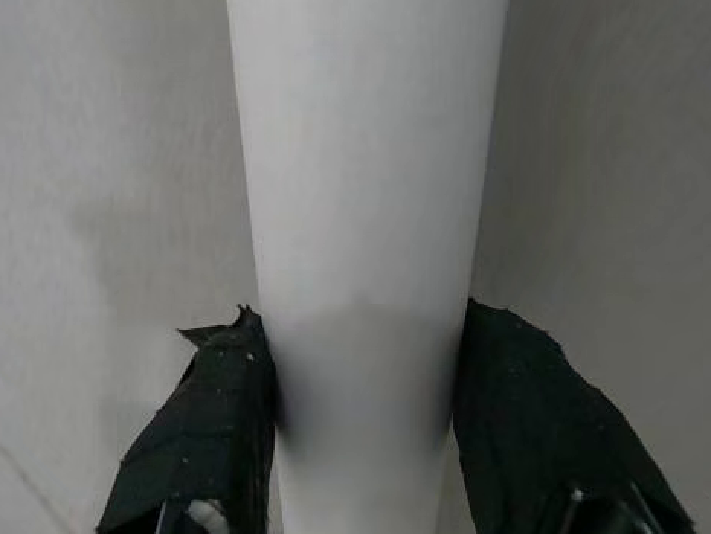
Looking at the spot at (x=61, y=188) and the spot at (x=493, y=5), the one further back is the spot at (x=61, y=188).
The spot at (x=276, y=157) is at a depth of 0.072 meters.
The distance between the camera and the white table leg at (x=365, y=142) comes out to 0.067 meters.
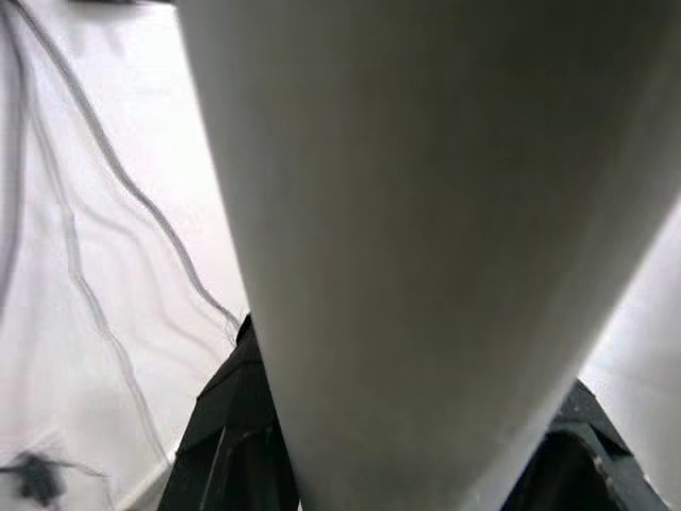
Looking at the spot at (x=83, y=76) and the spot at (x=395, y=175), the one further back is the spot at (x=83, y=76).
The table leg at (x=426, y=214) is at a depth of 0.044 meters.
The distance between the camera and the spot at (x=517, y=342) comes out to 0.052 meters.
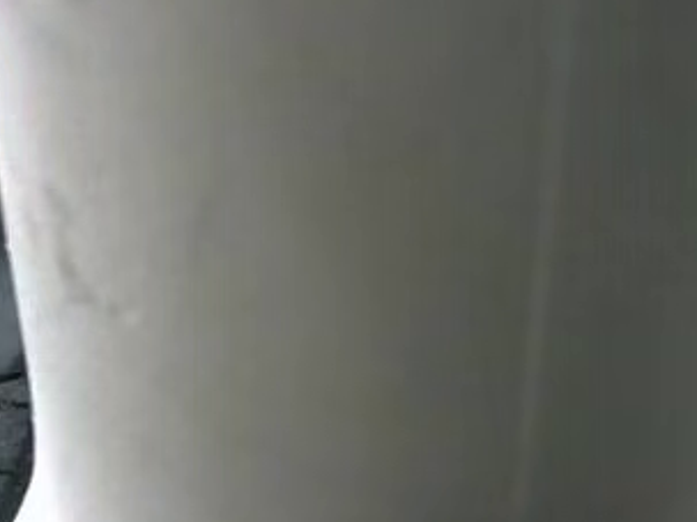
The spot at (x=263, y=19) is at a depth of 0.054 meters.
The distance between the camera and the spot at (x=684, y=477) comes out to 0.064 meters.
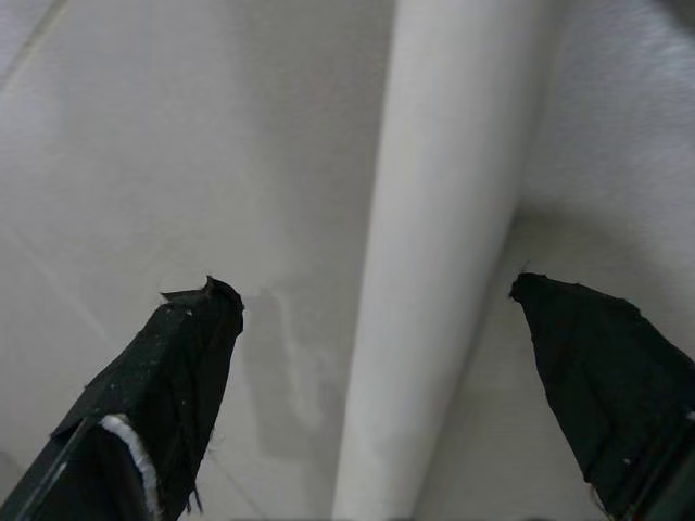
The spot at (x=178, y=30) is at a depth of 0.108 meters.
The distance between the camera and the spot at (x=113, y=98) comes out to 0.124 meters.
